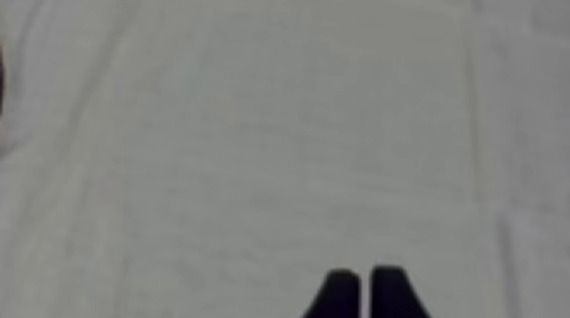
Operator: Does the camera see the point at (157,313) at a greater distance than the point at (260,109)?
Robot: no
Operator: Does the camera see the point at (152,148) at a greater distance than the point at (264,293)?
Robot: yes
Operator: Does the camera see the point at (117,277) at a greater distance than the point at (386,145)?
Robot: no
